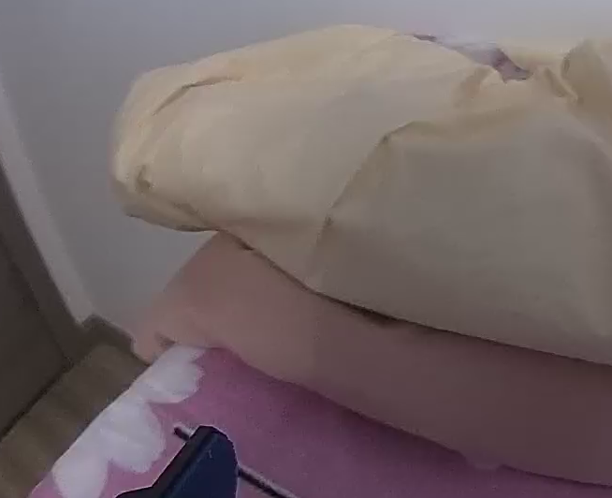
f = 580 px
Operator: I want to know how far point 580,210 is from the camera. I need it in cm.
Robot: 16.9
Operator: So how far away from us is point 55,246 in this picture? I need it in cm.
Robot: 111.1
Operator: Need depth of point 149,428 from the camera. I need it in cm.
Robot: 22.6
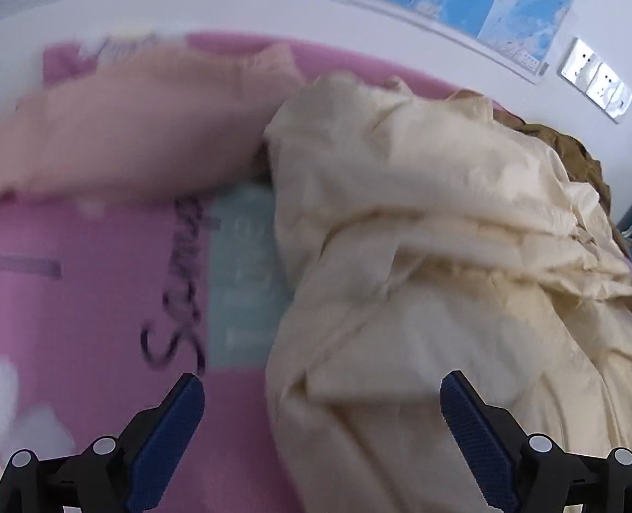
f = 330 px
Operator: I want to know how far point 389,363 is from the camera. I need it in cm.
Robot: 12.5
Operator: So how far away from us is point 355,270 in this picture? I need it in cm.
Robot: 15.6
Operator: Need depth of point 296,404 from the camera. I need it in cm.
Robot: 12.2
